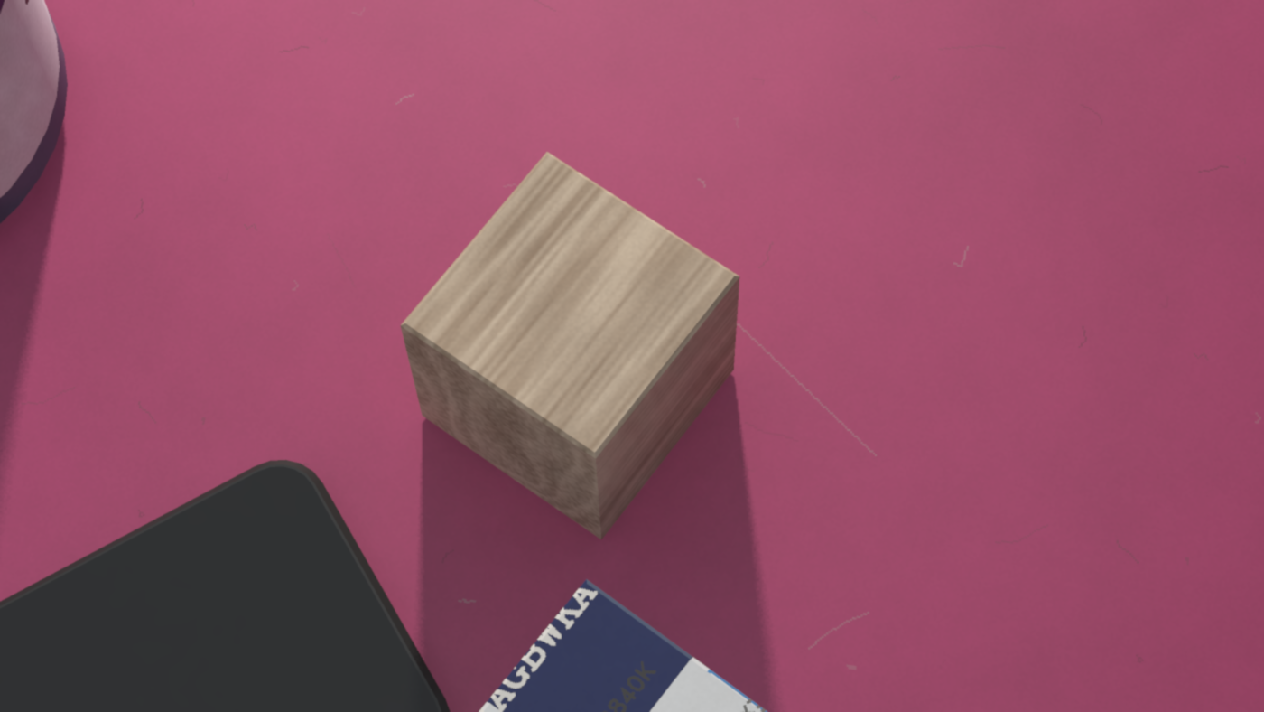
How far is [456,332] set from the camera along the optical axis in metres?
0.43

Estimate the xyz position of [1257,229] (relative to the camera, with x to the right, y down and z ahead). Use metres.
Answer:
(0.125, -0.025, 0.488)

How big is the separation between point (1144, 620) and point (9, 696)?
8.28 inches

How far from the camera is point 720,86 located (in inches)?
19.79

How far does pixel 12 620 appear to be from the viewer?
449mm

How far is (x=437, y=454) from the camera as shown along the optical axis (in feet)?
1.54

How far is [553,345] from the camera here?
43.2cm

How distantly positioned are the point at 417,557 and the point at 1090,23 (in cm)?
18.0

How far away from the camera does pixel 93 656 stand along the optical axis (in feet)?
1.46

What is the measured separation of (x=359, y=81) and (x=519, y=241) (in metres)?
0.08

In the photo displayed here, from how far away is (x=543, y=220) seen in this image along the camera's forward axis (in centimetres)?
44.2

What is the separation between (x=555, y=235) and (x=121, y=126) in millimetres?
112

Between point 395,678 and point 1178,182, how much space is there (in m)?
0.19

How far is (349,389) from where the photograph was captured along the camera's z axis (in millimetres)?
476

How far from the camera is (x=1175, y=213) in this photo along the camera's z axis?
0.49 metres

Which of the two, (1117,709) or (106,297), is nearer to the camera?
(1117,709)

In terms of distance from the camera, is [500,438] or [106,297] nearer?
[500,438]

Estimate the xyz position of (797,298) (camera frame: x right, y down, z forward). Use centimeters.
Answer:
(3.3, -1.1, 48.3)

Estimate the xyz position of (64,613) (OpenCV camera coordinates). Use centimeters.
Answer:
(-10.5, 4.8, 45.0)

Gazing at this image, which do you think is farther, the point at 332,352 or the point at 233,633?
the point at 332,352

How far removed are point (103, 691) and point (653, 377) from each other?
0.12m
